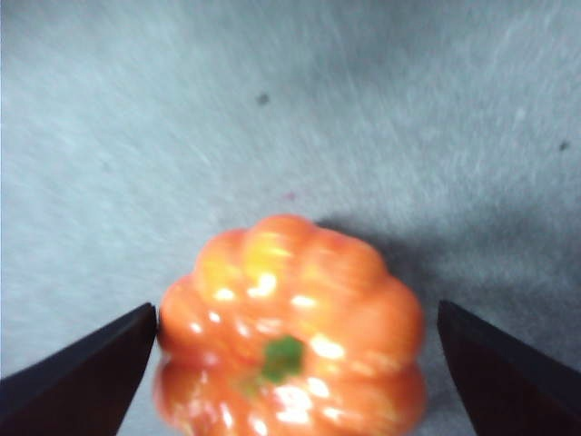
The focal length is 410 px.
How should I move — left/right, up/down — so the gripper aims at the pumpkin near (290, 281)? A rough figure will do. left by 0 cm and up by 2 cm
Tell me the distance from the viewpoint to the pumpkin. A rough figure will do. 11 cm
